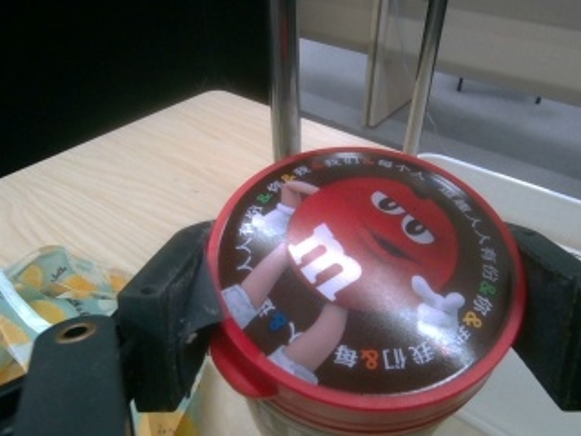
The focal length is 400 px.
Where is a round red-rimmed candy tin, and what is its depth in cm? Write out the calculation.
Location: (367, 273)
Edges: (220, 290), (523, 290)
Size in the image = 523 - 220 = 303 px
Real size: about 6.0 cm
Distance from the camera = focal length * real size / size in the image = 400 * 6.0 / 303 = 7.9 cm
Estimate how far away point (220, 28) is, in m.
1.29
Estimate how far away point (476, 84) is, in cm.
231.7
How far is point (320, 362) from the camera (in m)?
0.07
